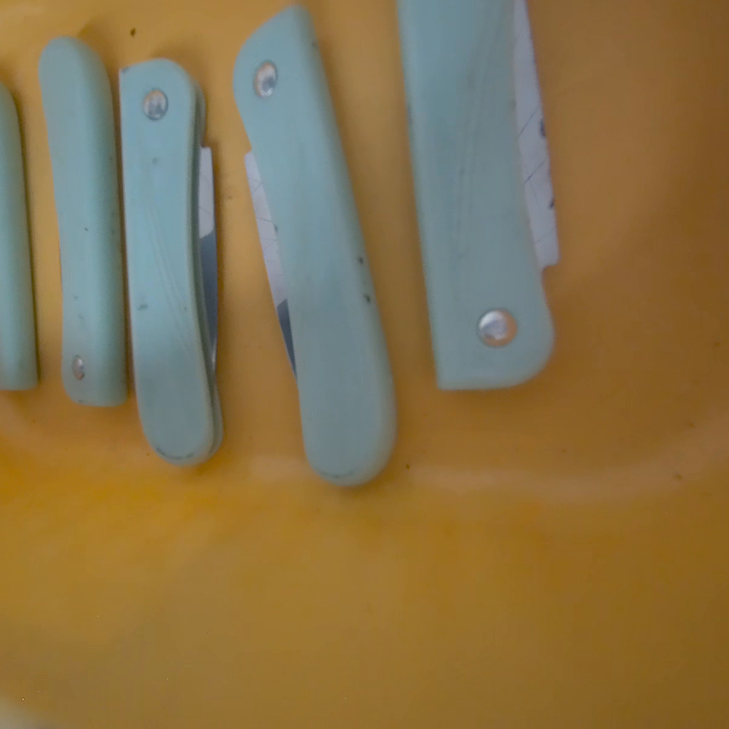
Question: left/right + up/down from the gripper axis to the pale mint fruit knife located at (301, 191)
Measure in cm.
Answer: Move 0.7 centimeters left and 7.9 centimeters up.

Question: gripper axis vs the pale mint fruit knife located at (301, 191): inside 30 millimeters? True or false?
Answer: false

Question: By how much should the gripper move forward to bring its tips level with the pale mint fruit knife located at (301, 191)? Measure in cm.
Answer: It's 4.2 centimeters.

